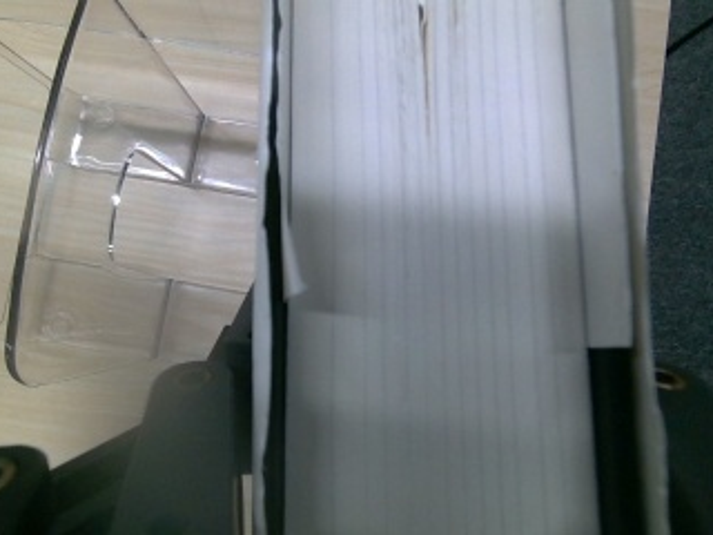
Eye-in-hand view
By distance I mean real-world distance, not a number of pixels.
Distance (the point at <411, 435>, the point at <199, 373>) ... 0.035 m
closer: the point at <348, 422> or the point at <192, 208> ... The point at <348, 422>
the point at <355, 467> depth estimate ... 0.066 m
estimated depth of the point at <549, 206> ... 0.068 m
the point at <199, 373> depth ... 0.077 m
